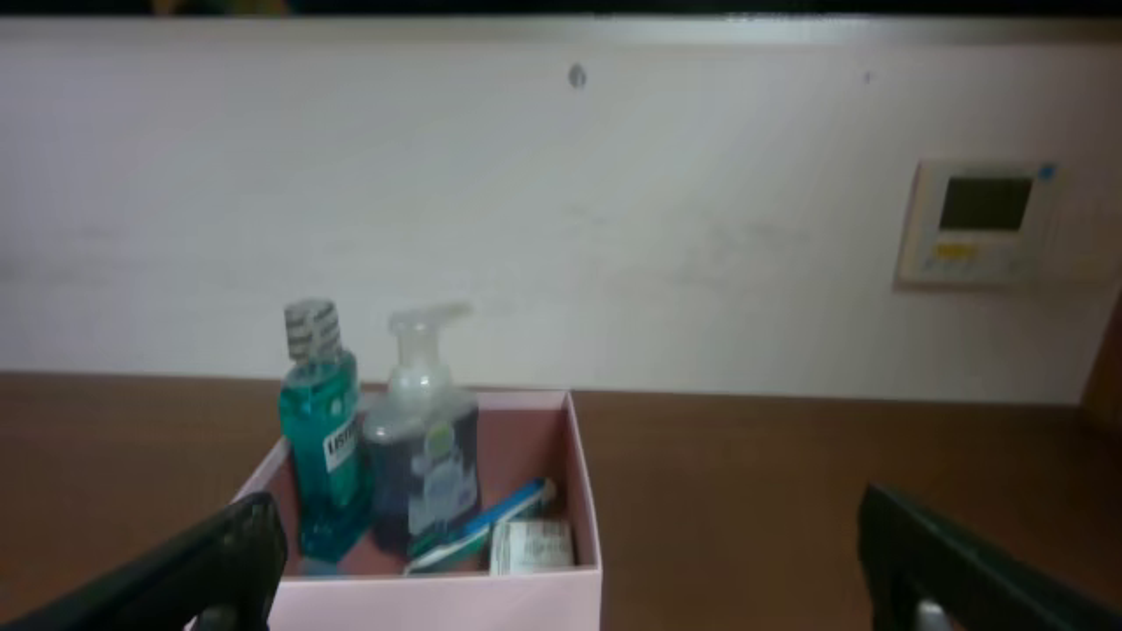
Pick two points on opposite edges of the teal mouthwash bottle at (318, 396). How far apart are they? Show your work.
Real span ≈ 17.4 cm
Endpoints: (307, 300), (337, 559)
Span in pixels = √((337 − 307)² + (559 − 300)²) = 261 px
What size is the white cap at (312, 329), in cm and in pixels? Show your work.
Real span ≈ 3.7 cm
Endpoints: (309, 299), (315, 357)
Span in pixels = √((315 − 309)² + (357 − 299)²) = 58 px
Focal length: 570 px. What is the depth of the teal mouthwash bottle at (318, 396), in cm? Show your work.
Distance from the camera = focal length × real span ÷ span in pixels = 570 × 17.4 ÷ 261 = 38.0 cm
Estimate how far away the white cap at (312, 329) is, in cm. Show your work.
Distance from the camera = focal length × real span ÷ span in pixels = 570 × 3.7 ÷ 58 = 36.4 cm
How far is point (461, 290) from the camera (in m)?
0.635
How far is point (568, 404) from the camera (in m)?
0.419
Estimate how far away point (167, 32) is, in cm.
56.7
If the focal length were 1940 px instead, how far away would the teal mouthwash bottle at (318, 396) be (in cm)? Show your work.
Distance from the camera = focal length × real span ÷ span in pixels = 1940 × 17.4 ÷ 261 = 129.3 cm
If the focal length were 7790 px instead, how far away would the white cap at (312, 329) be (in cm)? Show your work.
Distance from the camera = focal length × real span ÷ span in pixels = 7790 × 3.7 ÷ 58 = 496.9 cm
